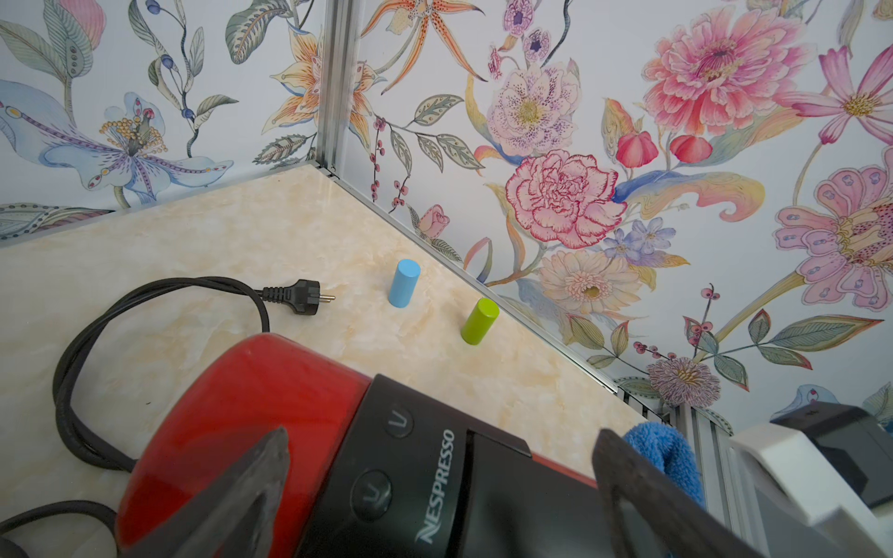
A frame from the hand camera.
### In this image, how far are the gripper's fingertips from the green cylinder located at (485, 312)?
about 29.3 centimetres

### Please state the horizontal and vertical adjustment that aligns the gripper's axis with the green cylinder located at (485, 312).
right: 5.3 centimetres / down: 12.7 centimetres

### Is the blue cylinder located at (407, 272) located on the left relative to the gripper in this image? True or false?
true

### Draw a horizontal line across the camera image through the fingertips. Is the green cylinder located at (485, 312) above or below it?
above

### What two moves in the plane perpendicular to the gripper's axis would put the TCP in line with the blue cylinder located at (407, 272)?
left: 4.2 centimetres / down: 8.4 centimetres

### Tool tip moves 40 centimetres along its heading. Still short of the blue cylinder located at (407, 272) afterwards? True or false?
false

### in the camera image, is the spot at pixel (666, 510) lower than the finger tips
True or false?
true

